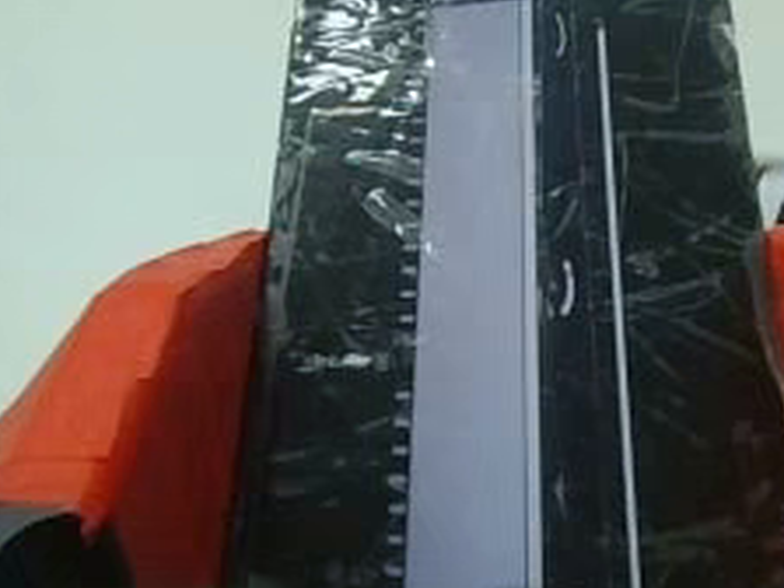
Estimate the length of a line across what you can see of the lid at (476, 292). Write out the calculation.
Physical size ≈ 5.3 cm
Edges: (267, 288), (746, 299)
Size in pixels = √((746 - 267)² + (299 - 288)²) = 479 px
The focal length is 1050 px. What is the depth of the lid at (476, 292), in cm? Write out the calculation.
Distance = focal length × physical size / size in pixels = 1050 × 5.3 / 479 = 11.6 cm
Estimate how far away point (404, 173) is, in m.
0.124
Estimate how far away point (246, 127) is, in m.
0.318
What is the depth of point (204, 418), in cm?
10.1
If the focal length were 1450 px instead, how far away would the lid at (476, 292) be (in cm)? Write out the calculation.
Distance = focal length × physical size / size in pixels = 1450 × 5.3 / 479 = 16.0 cm
